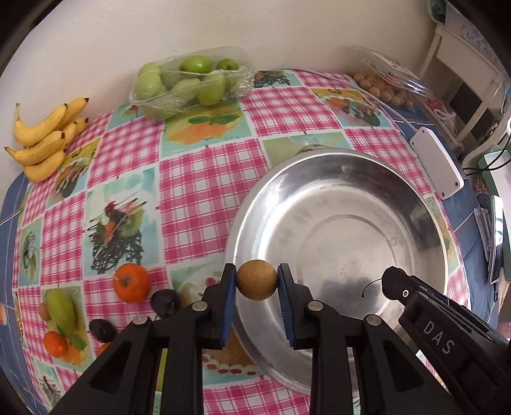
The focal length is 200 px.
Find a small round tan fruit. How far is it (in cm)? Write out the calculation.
Location: (256, 280)
Opposite edges: (253, 259), (260, 301)
Apparent size = √((260 - 253)² + (301 - 259)²) = 43 px
Real size ≈ 2.5 cm
Depth = focal length · real size / apparent size = 200 · 2.5 / 43 = 11.6 cm
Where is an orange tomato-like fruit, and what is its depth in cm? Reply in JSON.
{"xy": [132, 282], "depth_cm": 13.4}
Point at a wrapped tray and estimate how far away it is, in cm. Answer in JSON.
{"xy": [192, 81], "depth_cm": 22.1}
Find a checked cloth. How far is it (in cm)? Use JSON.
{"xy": [204, 179], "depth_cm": 20.3}
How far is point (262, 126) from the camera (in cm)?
23.2
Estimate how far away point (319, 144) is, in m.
0.224
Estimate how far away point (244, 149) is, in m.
0.218
